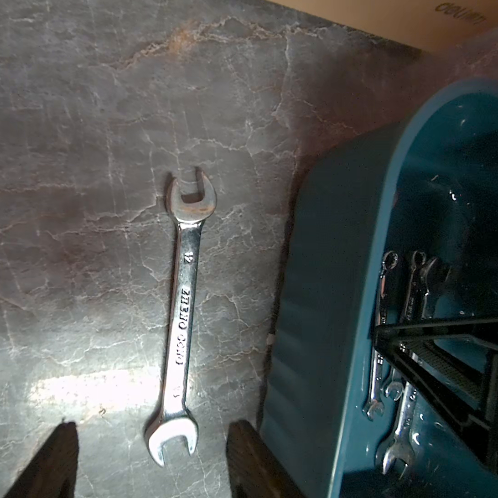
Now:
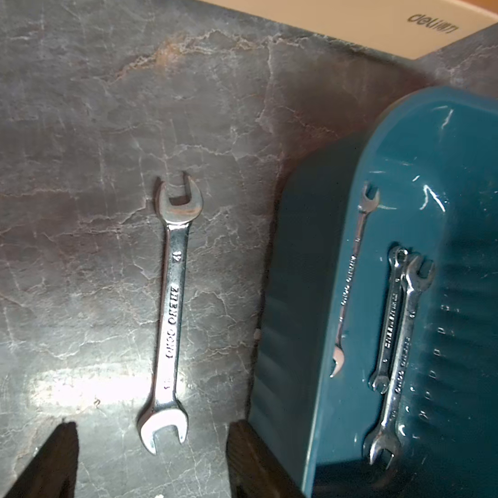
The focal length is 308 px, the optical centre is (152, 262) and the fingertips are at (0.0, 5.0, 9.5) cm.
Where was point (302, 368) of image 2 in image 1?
[322, 374]
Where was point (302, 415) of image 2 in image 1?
[321, 424]
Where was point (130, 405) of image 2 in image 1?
[137, 414]
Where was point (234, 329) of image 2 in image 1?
[246, 334]
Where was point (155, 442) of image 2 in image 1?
[163, 453]
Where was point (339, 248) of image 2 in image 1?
[370, 247]
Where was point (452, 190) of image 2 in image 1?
[470, 190]
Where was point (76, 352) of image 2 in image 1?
[81, 358]
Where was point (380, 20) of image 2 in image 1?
[406, 9]
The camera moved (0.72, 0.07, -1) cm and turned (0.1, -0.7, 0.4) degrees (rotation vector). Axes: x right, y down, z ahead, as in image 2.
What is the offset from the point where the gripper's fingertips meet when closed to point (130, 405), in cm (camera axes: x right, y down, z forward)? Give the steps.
In image 1: (137, 414)
Lens distortion: small
With the camera's turn undone = (137, 414) rotated by (-0.1, 0.7, -0.4) degrees = (142, 415)
Shift in x = 142 - 130 = 12 px
Pixels from centre = 142 - 152 = -10 px
Depth = (focal length · move right - pixels from centre · move ahead) / shift = (308 · 0.72 - (-10) · (-1)) / 12 = (221.76 - 10) / 12 = 211.76 / 12 = 17.6 cm
Right of the camera ≈ -1.3 cm
Down from the camera ≈ 7.7 cm
Offset = (right, down, depth) - fingertips = (-1.3, 7.7, 17.6) - (0.0, 5.0, 9.5) = (-1.3, 2.7, 8.1) cm
Between the fingers? no
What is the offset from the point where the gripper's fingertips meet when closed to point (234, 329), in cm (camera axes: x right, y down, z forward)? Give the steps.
In image 1: (246, 334)
Lens distortion: small
With the camera's turn undone = (246, 334) rotated by (-0.1, 0.7, -0.4) degrees = (251, 334)
Shift in x = 251 - 234 = 17 px
Pixels from centre = 251 - 152 = 99 px
Depth = (focal length · move right - pixels from centre · move ahead) / shift = (308 · 0.72 - 99 · (-1)) / 17 = (221.76 - (-99)) / 17 = 320.76 / 17 = 18.9 cm
Right of the camera ≈ 5.0 cm
Down from the camera ≈ 3.9 cm
Offset = (right, down, depth) - fingertips = (5.0, 3.9, 18.9) - (0.0, 5.0, 9.5) = (5.0, -1.1, 9.4) cm
Between the fingers? no
